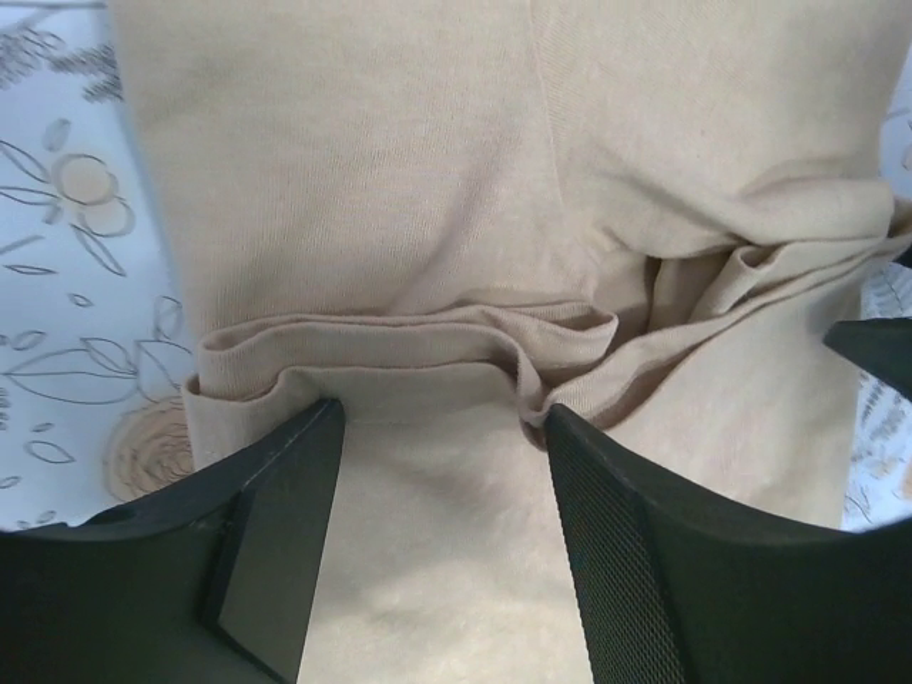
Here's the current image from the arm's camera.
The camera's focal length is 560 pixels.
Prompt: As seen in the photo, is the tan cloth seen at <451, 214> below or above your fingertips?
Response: above

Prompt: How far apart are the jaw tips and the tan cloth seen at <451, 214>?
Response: 2.0 in

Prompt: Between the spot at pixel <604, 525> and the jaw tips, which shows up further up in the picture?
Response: the jaw tips

